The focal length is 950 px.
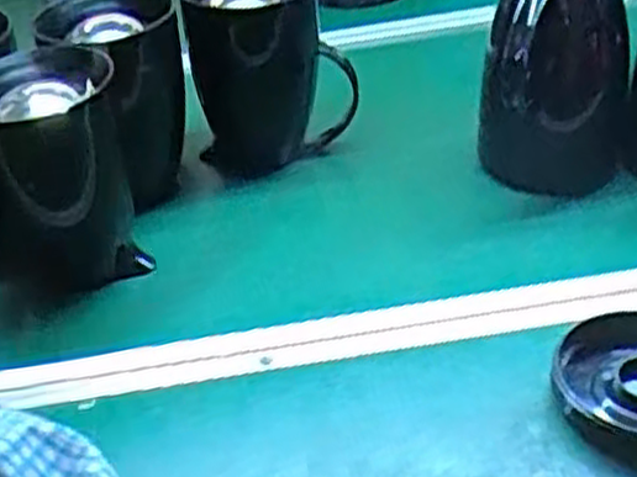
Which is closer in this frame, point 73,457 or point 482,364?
point 73,457

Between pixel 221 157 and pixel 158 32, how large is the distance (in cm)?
26.4

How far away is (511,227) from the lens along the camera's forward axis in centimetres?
92.6

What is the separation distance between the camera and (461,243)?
3.057ft

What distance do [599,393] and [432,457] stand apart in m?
0.133

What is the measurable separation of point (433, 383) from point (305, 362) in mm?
97

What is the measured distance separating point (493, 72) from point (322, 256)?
23.3cm

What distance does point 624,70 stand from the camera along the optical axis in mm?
888

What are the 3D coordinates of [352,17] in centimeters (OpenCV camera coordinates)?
(4.6, -30.6, 133.1)

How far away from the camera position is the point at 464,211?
0.935 meters

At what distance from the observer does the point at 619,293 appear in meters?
0.781

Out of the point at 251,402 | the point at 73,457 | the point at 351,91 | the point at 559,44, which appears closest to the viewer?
the point at 73,457

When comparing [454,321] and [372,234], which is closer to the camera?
[454,321]

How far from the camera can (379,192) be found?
949 millimetres

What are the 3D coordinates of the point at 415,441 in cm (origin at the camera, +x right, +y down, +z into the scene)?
(6.6, 14.2, 67.4)

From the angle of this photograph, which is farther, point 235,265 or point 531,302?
point 235,265

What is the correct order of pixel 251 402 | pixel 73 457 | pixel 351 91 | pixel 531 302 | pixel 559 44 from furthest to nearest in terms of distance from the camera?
pixel 351 91 → pixel 559 44 → pixel 531 302 → pixel 251 402 → pixel 73 457

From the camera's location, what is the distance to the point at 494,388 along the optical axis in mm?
707

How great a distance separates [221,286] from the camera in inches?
34.60

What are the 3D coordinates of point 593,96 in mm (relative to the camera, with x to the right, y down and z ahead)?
(247, -129, 894)

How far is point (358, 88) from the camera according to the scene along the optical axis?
986 millimetres

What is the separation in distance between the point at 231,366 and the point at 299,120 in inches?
14.70

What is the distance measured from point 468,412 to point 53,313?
15.10 inches
